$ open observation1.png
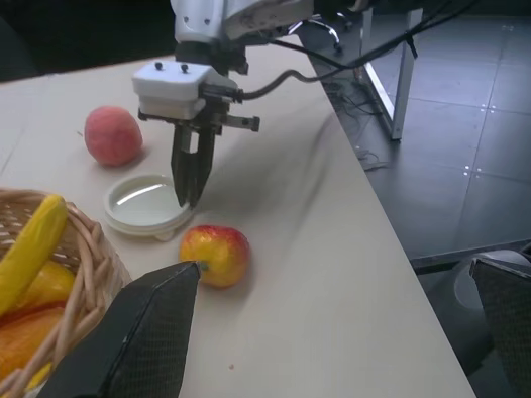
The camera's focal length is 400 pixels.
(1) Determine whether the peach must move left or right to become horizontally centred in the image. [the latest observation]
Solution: right
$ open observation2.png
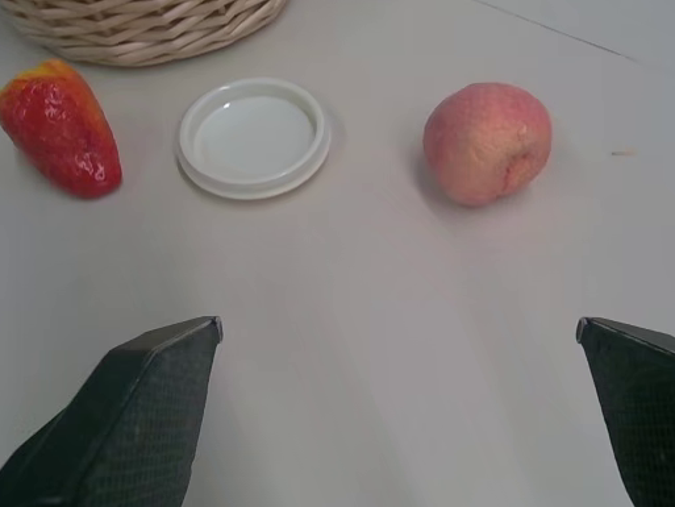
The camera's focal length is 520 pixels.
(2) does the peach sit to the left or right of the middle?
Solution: right
